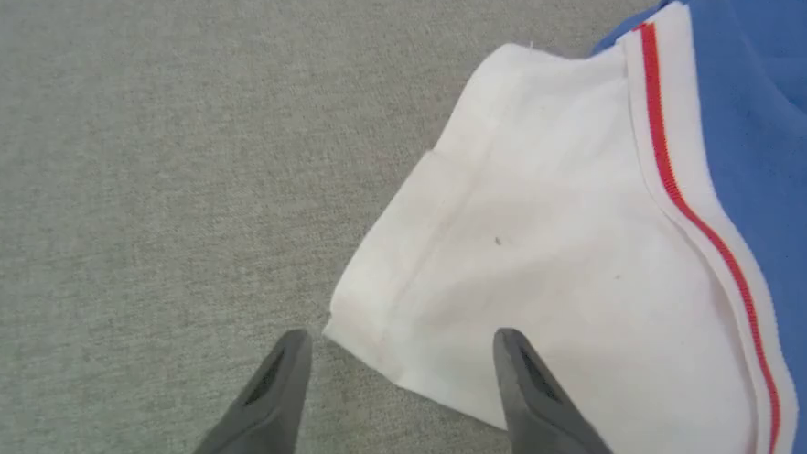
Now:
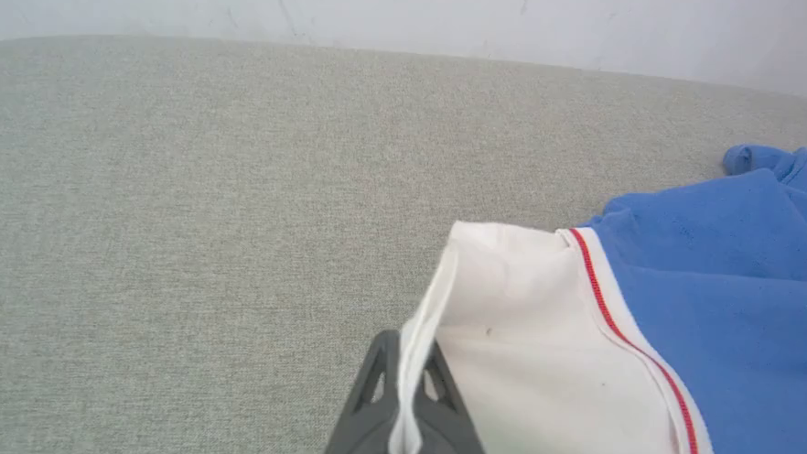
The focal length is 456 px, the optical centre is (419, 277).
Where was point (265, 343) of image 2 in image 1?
[69, 314]
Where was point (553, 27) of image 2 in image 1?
out of view
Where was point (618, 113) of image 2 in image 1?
out of view
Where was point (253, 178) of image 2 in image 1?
[45, 74]
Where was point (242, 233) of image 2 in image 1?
[28, 155]
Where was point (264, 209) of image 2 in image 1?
[61, 114]
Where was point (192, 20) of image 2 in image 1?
out of view
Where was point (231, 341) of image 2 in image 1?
[15, 320]
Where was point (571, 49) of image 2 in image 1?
out of view
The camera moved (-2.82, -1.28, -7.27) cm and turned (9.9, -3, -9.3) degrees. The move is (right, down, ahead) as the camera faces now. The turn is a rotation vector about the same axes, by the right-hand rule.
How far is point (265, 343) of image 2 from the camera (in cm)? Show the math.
Same point in image 1: (69, 314)
Lens distortion: small
Corrected for the turn = (69, 314) rotated by (-9.9, 3, 9.3) degrees = (92, 337)
Parallax in x = 92 - 265 = -173 px
Pixels from centre = 92 - 419 = -327 px
Depth = (focal length × move right - pixels from centre × move ahead) / parallax = (456 × (-2.82) - (-327) × (-7.27)) / (-173) = (-1285.92 - 2377.29) / (-173) = -3663.21 / (-173) = 21.2 cm
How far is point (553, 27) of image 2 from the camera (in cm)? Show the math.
Same point in image 1: out of view, so can't triangulate
Depth by eye ≈ 53.0 cm
